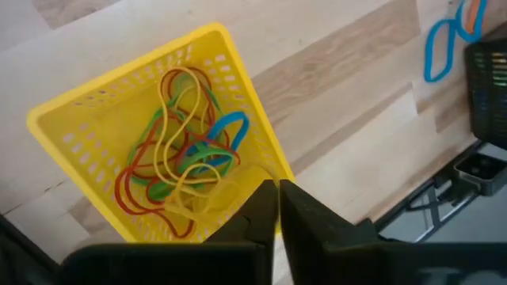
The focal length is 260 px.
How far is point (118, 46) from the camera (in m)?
0.175
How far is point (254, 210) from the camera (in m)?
0.075
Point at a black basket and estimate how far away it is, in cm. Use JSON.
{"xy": [485, 52], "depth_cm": 28.4}
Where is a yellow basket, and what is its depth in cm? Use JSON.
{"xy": [87, 125], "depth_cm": 17.0}
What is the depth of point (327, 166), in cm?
27.1
